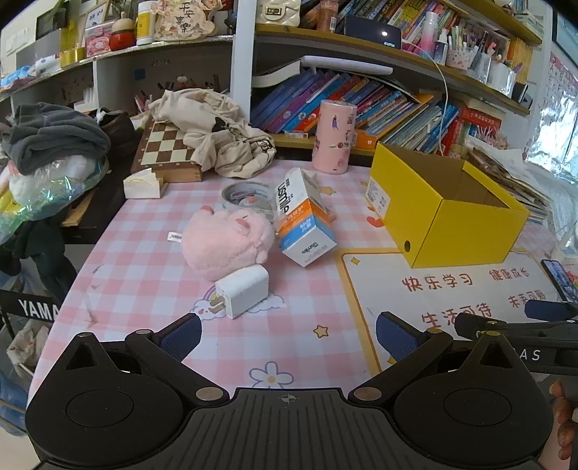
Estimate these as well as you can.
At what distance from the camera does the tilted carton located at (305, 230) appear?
about 0.30 m

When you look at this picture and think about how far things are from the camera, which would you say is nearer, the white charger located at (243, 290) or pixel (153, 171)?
the white charger located at (243, 290)

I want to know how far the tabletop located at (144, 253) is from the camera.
about 0.34 m

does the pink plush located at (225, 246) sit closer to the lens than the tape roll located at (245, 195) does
yes

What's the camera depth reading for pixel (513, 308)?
about 0.31 m

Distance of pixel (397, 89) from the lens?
about 0.61 m

